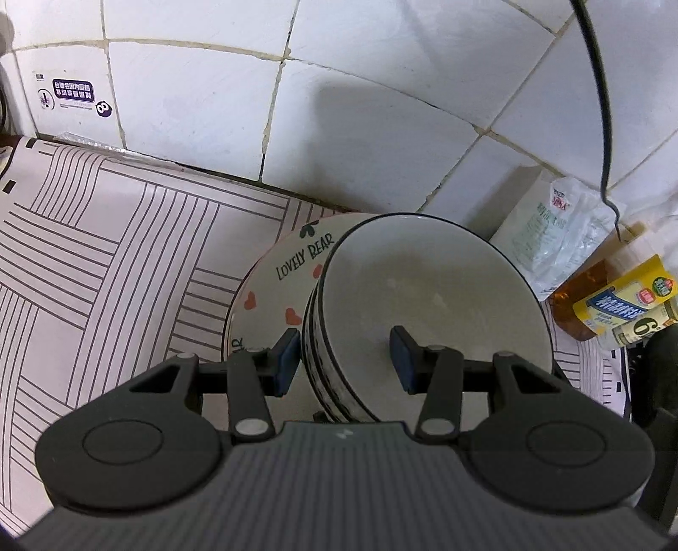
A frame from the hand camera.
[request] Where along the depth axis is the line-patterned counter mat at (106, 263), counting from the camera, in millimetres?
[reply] approximately 197 millimetres
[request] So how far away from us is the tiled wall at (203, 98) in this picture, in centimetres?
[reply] approximately 20.0 centimetres
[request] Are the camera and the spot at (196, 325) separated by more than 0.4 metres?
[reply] no
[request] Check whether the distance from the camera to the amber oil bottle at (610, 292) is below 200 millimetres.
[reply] no
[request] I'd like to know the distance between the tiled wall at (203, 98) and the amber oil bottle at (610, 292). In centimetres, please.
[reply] approximately 42.1 centimetres
